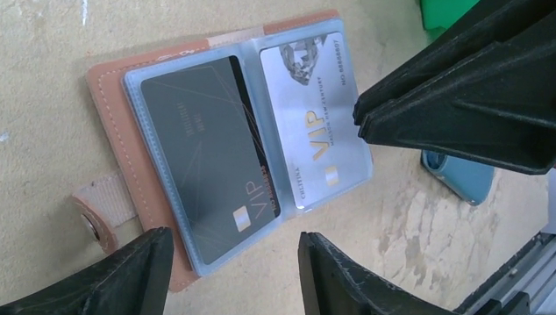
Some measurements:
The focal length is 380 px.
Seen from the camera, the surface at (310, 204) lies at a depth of two hundred eleven millimetres.
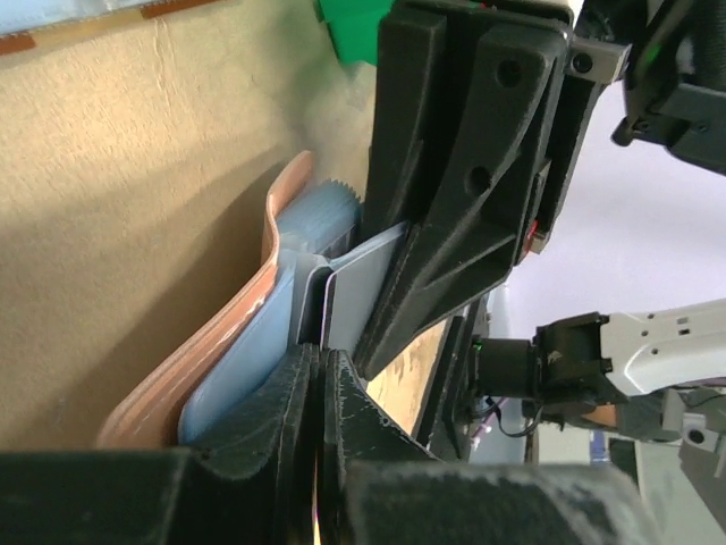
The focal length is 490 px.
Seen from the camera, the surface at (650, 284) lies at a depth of seven hundred nine millimetres.
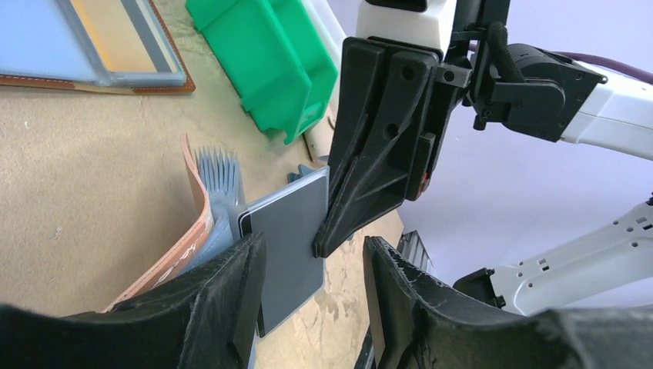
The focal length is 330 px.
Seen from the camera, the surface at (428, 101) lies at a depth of two hundred three millimetres.
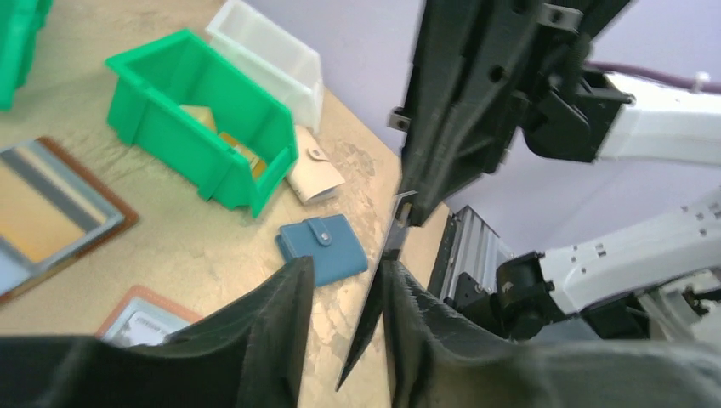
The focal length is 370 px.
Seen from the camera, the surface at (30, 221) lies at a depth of two hundred sixty millimetres.
